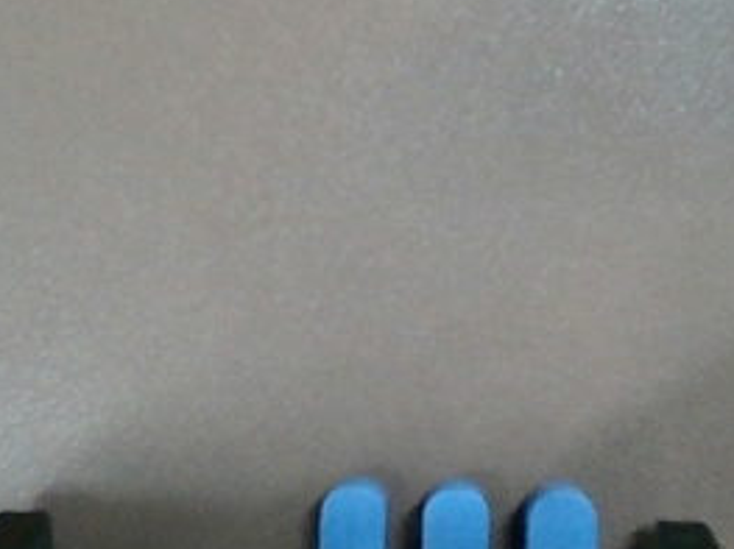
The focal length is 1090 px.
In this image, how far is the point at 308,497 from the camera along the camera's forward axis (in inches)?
6.06

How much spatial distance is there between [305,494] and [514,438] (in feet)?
0.098

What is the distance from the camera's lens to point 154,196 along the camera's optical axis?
0.155 metres

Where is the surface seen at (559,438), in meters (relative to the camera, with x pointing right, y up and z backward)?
(0.027, -0.023, -0.152)

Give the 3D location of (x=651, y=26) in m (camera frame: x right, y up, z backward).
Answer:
(0.041, 0.036, -0.151)

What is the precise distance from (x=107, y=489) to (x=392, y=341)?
4.5cm

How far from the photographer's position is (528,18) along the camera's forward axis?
152mm

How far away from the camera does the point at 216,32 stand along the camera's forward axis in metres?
0.155

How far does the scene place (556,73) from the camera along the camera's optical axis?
0.152 meters

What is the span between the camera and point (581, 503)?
0.475ft

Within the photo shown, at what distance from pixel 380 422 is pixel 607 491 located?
0.107ft

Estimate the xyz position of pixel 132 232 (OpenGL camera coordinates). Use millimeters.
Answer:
(-33, 6, -155)

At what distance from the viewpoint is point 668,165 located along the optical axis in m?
0.151

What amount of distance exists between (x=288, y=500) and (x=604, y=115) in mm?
70

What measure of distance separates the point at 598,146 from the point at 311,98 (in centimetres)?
4.2

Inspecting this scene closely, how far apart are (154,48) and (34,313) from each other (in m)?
0.041

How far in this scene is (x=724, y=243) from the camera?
0.494 ft

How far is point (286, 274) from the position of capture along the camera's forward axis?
15.4cm
